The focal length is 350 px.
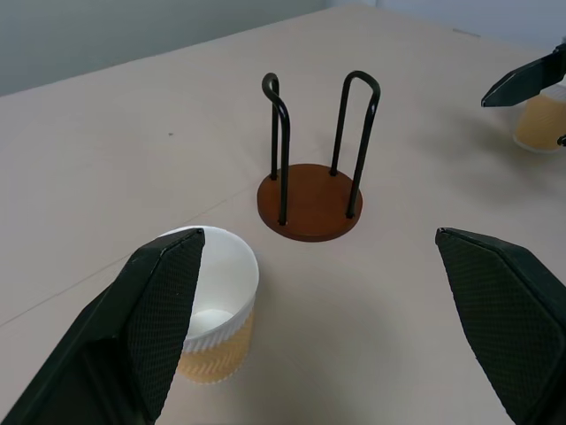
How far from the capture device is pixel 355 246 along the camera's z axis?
312mm

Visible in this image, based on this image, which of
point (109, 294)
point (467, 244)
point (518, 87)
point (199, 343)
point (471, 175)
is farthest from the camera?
point (471, 175)

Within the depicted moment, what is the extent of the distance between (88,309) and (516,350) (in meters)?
0.083

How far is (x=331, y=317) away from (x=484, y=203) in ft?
0.674

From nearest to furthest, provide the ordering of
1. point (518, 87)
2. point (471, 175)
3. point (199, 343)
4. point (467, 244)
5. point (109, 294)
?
point (109, 294), point (467, 244), point (199, 343), point (518, 87), point (471, 175)

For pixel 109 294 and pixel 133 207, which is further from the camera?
pixel 133 207

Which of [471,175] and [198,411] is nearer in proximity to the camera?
[198,411]

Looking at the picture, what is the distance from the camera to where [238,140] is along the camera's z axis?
0.419 metres

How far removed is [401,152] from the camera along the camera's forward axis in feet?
1.323

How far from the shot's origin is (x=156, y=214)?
33.8 cm

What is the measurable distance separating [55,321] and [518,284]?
0.300 meters

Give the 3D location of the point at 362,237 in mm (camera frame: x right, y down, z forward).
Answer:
(72, 22, 319)

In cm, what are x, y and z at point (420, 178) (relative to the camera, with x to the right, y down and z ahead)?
(14.7, -3.8, 37.2)

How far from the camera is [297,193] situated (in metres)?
0.348

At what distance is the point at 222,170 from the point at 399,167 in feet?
0.640

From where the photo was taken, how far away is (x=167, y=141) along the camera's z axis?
1.373ft

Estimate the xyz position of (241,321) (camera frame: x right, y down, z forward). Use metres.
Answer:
(-0.021, 0.056, 0.182)

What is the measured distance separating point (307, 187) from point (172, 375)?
287mm

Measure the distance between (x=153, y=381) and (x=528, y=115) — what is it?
471 mm

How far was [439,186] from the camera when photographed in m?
0.365

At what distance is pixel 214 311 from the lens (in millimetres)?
257

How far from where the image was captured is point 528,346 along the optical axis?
6.6 cm

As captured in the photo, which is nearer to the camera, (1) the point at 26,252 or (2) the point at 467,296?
(2) the point at 467,296
